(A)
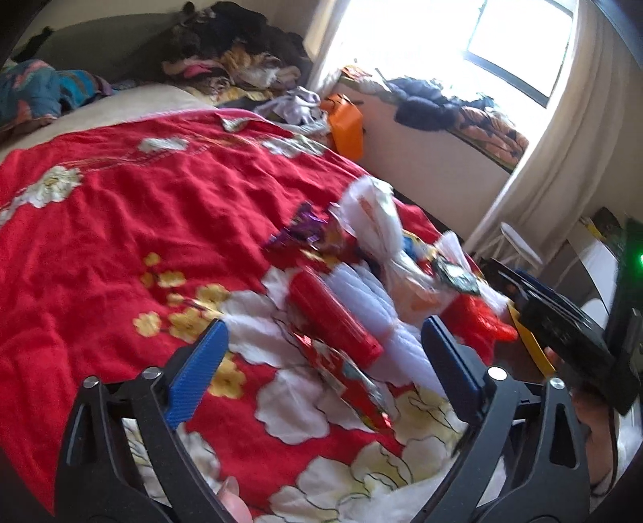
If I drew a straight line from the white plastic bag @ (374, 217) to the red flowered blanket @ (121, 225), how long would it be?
~27.5 cm
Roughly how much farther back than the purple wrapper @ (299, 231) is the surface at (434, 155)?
~110.8 cm
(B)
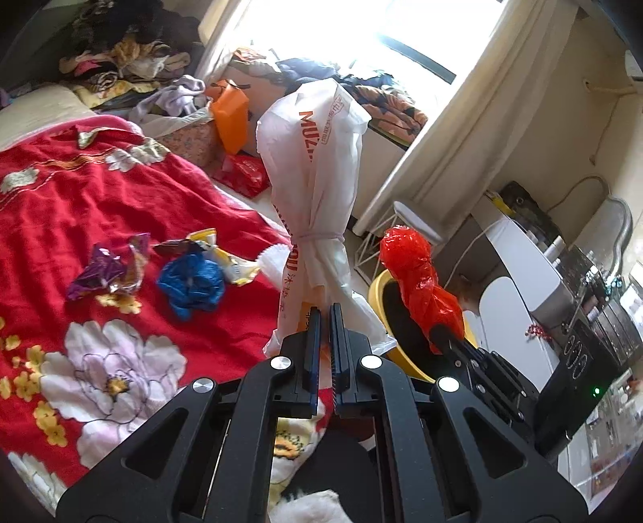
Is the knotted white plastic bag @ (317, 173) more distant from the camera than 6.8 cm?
Yes
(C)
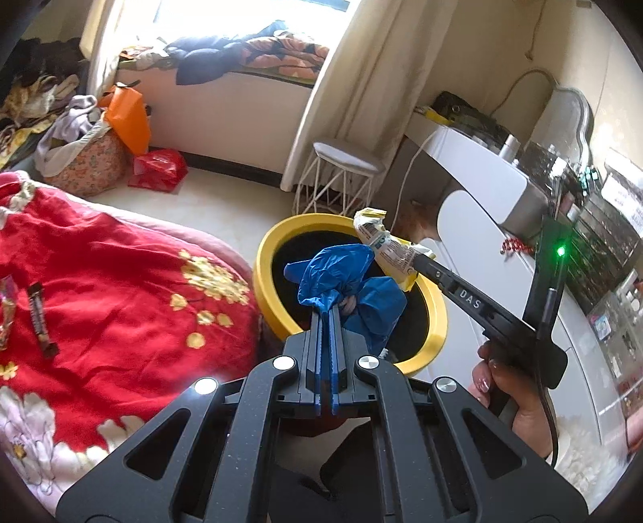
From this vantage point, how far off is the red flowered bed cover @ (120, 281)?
~20.3 cm
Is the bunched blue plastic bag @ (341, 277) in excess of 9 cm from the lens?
Yes
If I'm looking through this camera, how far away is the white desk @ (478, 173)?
~56.8 cm
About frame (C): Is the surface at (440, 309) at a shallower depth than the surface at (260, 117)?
Yes
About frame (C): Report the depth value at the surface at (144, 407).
~12.8 cm
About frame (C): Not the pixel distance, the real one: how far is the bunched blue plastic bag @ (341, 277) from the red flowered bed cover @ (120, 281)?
~24.2 cm
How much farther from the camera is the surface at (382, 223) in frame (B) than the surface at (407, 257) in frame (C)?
99.8 cm
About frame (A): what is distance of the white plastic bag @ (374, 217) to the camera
~24.8 cm
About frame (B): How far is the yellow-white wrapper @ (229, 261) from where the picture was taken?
~26.6 cm
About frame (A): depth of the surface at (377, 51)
~158.6 cm
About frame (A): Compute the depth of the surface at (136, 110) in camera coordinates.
~60.5 cm
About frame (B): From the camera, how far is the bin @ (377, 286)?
~39.3 cm
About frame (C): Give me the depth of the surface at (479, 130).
~90.3 cm
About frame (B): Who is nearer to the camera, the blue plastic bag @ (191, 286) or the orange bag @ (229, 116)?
The blue plastic bag
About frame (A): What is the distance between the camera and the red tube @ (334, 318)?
~18.1 cm
